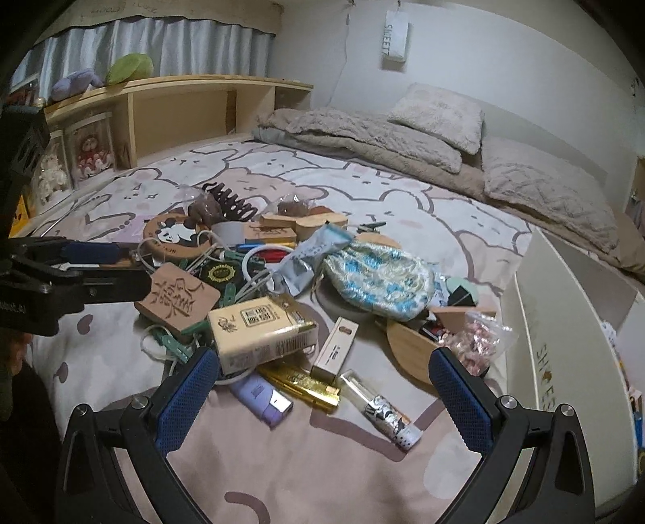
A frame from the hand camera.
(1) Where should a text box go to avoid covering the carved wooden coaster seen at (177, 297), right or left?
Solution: Right
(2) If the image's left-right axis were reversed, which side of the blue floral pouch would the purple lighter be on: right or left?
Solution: Right
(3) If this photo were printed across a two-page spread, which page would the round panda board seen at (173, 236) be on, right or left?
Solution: Left
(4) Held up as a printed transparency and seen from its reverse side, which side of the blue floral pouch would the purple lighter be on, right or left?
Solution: Right
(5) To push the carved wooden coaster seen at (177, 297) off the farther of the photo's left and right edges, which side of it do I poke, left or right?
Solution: Left
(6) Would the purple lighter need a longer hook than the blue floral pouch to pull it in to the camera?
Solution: No
